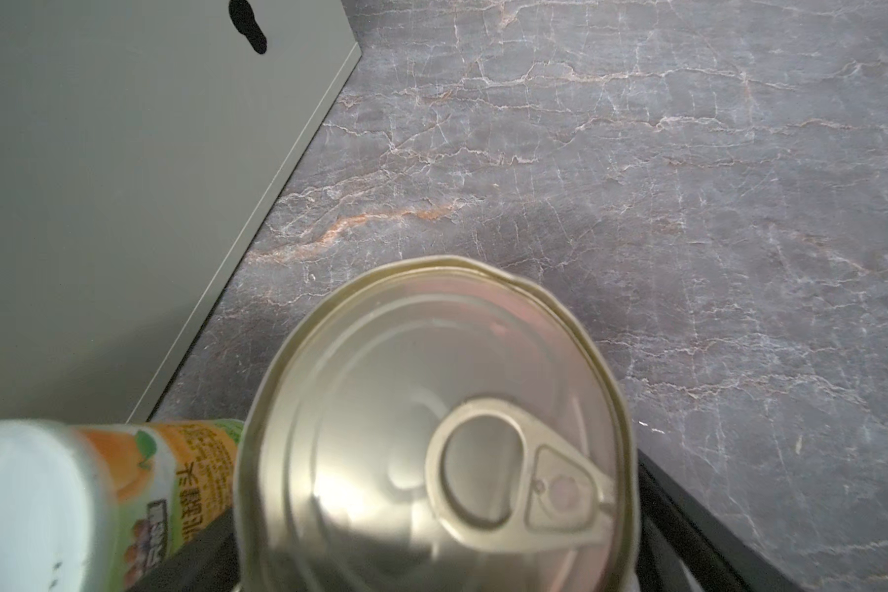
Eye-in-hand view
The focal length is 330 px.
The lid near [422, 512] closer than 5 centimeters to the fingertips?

Yep.

